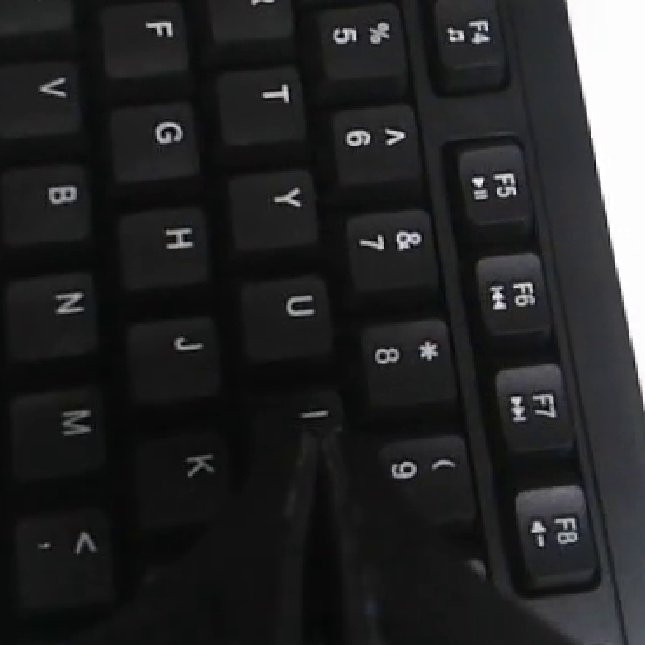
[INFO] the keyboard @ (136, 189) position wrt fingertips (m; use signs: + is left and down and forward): 0.030, -0.040, 0.042
